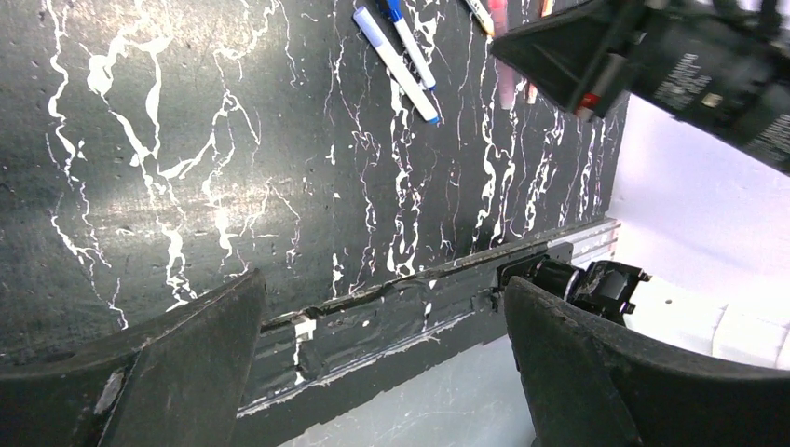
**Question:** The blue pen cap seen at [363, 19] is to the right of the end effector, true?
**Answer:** no

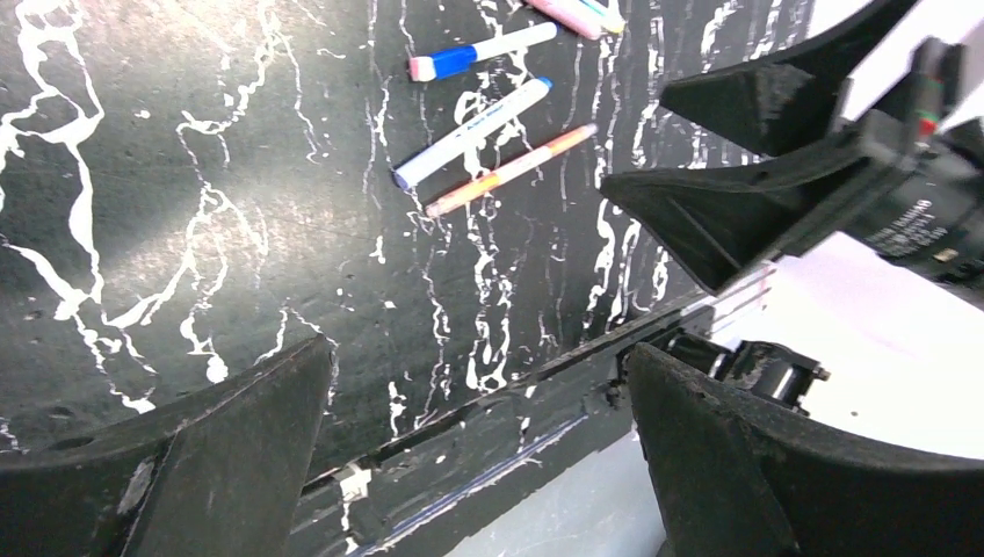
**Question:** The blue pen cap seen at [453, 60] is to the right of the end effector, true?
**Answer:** no

